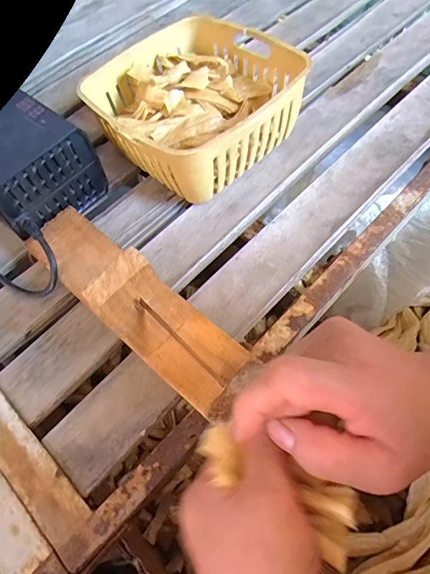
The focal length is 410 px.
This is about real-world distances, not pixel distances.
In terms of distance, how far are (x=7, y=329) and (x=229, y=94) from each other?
0.318 meters

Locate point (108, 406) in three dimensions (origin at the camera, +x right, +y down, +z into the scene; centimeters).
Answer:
(-8.6, 9.7, 32.8)

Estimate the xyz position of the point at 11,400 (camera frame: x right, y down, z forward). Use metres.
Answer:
(-0.169, 0.094, 0.337)

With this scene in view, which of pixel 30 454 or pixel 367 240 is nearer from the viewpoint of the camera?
pixel 30 454

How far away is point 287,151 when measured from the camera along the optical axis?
44.0 centimetres

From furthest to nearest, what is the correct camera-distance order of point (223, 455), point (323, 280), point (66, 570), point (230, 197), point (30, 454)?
point (230, 197), point (323, 280), point (30, 454), point (66, 570), point (223, 455)

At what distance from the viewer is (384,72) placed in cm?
48.9

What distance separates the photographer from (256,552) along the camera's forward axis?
0.177 metres

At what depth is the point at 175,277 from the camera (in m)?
0.375

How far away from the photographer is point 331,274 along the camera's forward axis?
37.0 centimetres

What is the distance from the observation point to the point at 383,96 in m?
0.461

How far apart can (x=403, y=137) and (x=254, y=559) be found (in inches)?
16.89

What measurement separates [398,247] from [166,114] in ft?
1.121

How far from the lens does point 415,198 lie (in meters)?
0.402

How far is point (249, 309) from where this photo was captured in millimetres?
354

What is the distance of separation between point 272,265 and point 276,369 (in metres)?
0.204

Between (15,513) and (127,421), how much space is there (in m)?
0.100

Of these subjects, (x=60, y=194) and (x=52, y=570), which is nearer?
(x=52, y=570)

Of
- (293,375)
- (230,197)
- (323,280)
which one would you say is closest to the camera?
(293,375)

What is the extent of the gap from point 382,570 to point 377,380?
0.256m

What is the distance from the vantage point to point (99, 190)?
16.73 inches

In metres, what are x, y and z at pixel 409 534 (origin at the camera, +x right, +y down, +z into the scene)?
(0.172, 0.219, 0.358)
